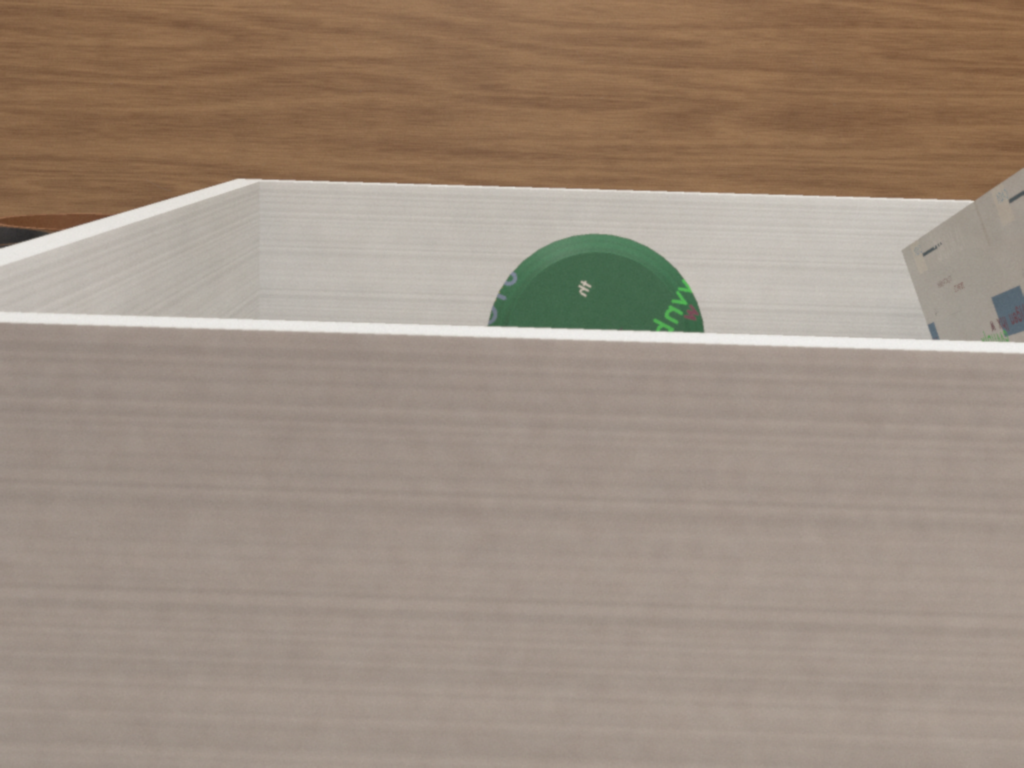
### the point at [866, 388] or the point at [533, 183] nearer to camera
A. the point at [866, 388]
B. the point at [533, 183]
A

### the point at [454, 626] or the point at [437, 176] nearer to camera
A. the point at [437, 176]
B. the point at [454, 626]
B

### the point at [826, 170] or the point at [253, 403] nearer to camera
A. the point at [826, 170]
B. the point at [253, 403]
B

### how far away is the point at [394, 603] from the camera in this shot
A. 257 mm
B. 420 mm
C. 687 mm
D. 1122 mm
A

